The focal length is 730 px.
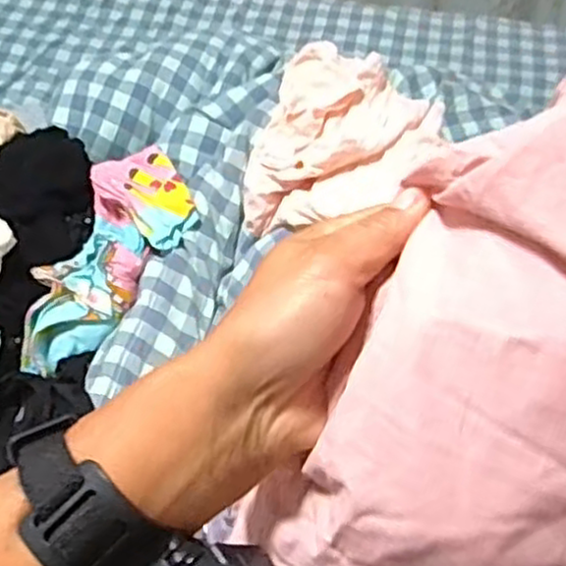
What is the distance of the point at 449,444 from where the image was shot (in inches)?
8.57

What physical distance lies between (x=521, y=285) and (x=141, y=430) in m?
0.137

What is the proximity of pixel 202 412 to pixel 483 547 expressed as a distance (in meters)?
0.105

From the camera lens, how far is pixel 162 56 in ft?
4.327

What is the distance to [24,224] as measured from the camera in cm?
110.0

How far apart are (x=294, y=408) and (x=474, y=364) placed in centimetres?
7.1

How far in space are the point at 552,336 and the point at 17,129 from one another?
1123 mm

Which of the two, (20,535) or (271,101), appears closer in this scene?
(20,535)

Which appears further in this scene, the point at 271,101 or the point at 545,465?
the point at 271,101

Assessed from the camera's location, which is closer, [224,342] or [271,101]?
[224,342]

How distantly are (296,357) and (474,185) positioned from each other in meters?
0.081

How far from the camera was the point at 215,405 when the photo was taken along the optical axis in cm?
25.2

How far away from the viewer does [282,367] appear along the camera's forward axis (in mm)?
249

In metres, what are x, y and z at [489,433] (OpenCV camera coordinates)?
(0.063, 0.046, 0.213)

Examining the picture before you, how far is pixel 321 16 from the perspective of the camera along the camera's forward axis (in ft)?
5.521

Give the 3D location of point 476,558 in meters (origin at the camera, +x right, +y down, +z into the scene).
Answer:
(0.061, 0.087, 0.214)

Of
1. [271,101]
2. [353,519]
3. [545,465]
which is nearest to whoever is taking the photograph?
[545,465]

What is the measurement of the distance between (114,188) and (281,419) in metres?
0.890

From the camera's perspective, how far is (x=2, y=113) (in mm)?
1216

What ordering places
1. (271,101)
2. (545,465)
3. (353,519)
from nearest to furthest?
(545,465)
(353,519)
(271,101)

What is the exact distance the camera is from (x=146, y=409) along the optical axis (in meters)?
0.258

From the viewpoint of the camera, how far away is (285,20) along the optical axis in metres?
1.687

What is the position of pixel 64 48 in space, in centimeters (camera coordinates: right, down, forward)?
(-43.7, -45.8, 159.1)
